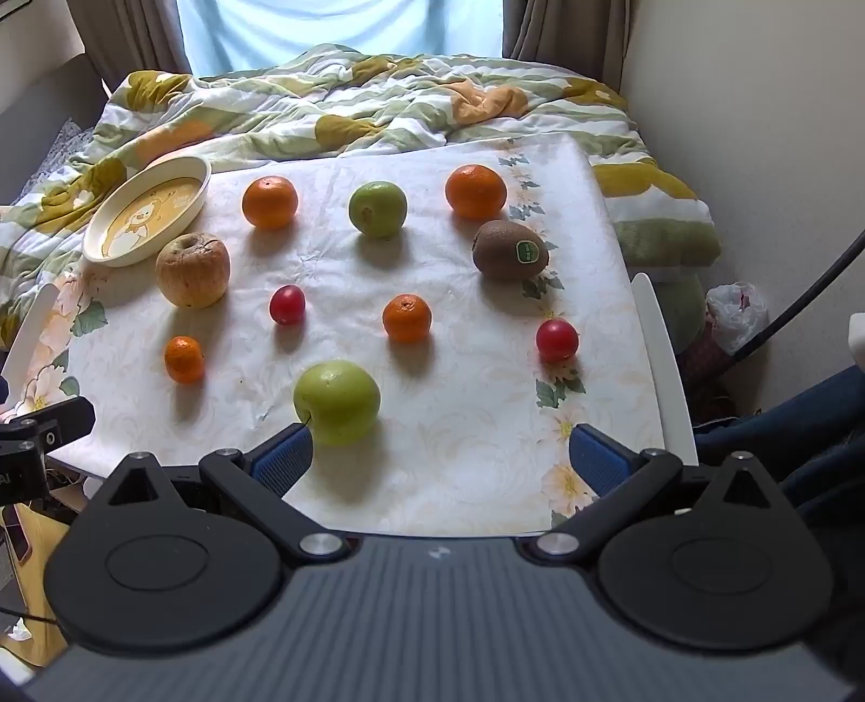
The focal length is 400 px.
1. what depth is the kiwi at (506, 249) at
Its depth is about 303 millimetres.
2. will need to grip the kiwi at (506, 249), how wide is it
I'd say 60 millimetres.
